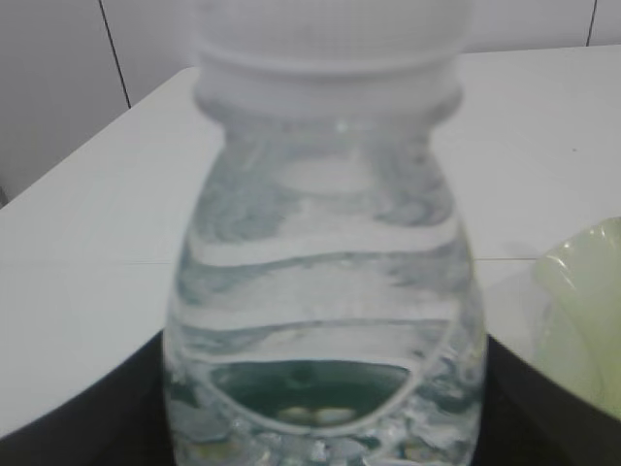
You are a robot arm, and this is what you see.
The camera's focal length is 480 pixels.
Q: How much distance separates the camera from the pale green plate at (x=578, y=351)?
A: ~18.7 centimetres
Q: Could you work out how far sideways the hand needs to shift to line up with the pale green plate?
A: right 10.1 centimetres
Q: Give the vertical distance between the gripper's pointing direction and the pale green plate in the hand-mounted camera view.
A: down 4.3 centimetres
